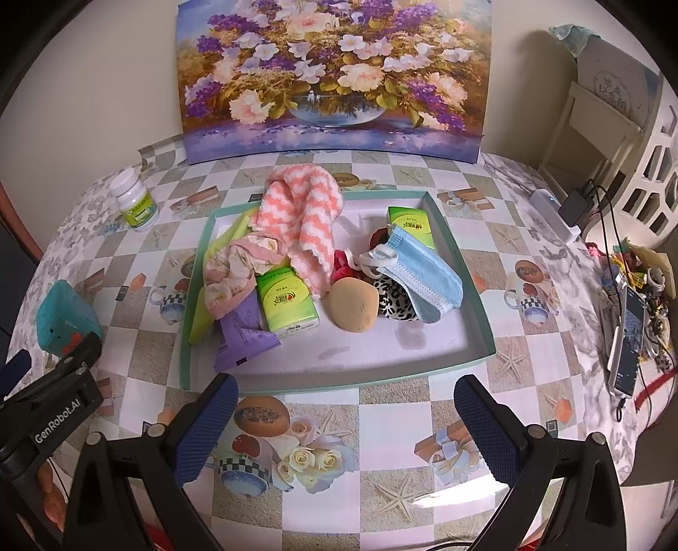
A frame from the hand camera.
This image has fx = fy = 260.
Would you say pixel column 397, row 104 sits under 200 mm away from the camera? no
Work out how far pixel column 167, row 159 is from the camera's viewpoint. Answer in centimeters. Looks like 43.7 cm.
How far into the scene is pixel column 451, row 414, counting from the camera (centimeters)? Around 21.0 cm.
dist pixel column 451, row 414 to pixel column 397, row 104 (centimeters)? ~47.4 cm
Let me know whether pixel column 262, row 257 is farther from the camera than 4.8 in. yes
